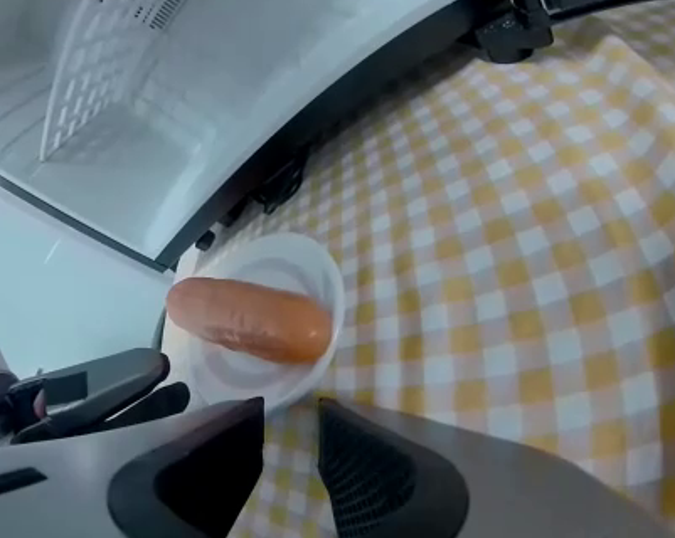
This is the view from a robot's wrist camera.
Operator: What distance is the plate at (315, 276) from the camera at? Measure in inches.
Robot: Around 5.9 in.
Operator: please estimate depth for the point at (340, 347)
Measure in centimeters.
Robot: I'd say 12.0 cm.
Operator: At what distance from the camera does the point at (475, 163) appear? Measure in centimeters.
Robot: 11.5 cm or so.
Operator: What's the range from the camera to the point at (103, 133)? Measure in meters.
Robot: I'd estimate 0.224 m.
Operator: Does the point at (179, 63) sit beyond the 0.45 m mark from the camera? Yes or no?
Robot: no
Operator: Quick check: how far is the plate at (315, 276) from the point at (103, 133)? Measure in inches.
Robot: Just about 13.7 in.
